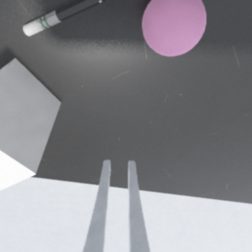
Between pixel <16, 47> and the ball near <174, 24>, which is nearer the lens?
The ball near <174, 24> is the nearer one.

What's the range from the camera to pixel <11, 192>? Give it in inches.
60.8 inches.

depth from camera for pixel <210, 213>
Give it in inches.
Somewhere near 69.5 inches.

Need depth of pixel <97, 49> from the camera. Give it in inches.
The camera is 7.3 inches from pixel <97, 49>.

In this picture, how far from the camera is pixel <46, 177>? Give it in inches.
Around 12.3 inches.

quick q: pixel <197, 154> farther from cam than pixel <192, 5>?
Yep

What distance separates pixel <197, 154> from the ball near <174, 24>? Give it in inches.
My estimate is 7.3 inches.

